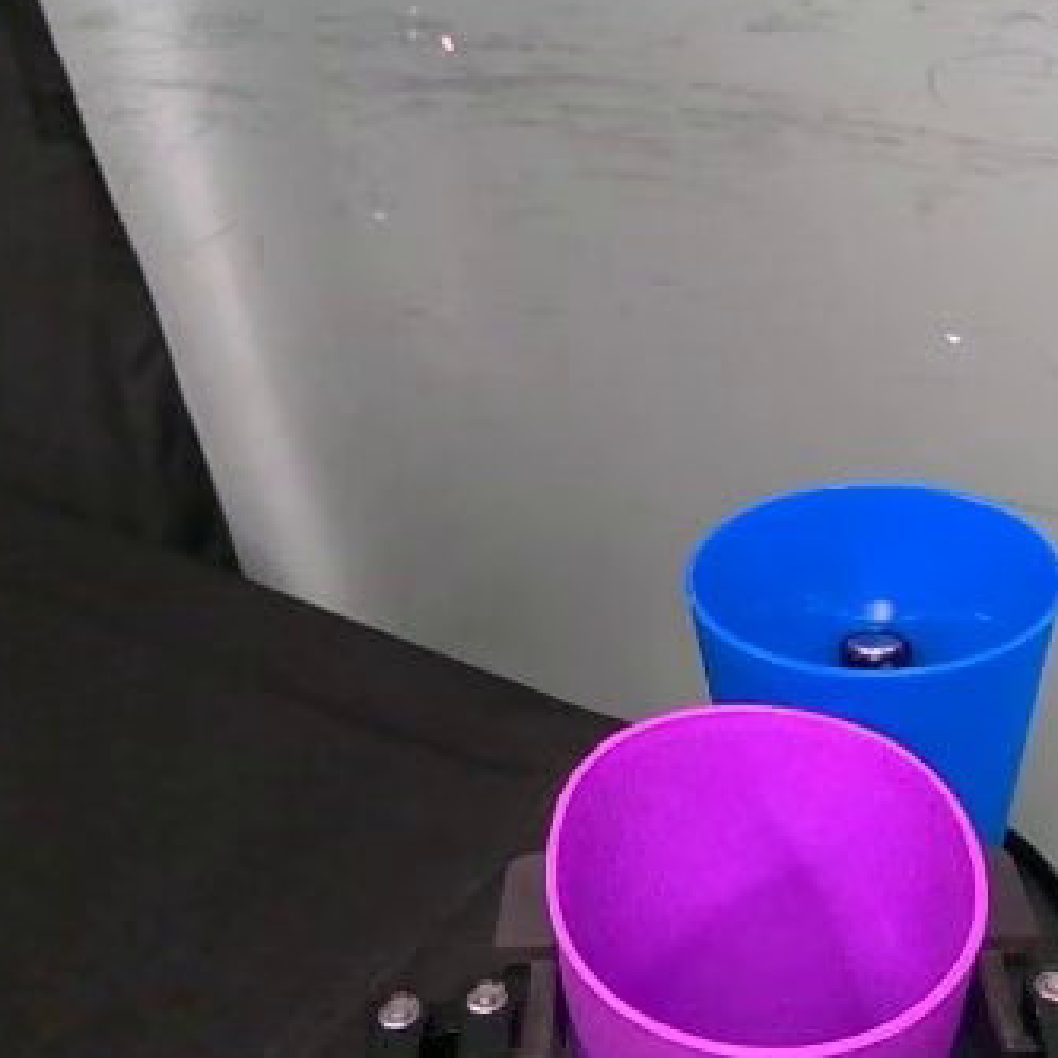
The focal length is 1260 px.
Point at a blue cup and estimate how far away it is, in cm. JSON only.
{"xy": [821, 583], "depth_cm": 24.6}
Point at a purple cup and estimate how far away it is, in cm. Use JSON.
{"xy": [767, 888], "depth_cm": 16.2}
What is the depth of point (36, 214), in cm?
84.3
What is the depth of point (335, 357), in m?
0.957
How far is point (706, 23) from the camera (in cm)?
65.4
